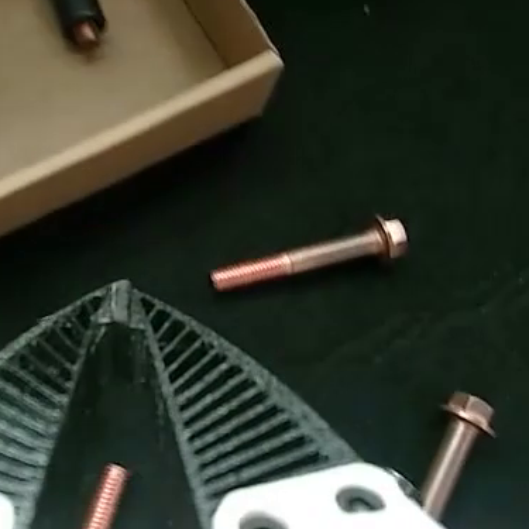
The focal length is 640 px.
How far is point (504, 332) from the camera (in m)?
0.225
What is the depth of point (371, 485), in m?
0.079
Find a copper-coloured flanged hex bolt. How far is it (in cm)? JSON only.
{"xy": [384, 240], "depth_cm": 21.9}
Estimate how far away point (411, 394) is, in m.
0.214
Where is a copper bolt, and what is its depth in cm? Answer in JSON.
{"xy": [114, 477], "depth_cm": 19.1}
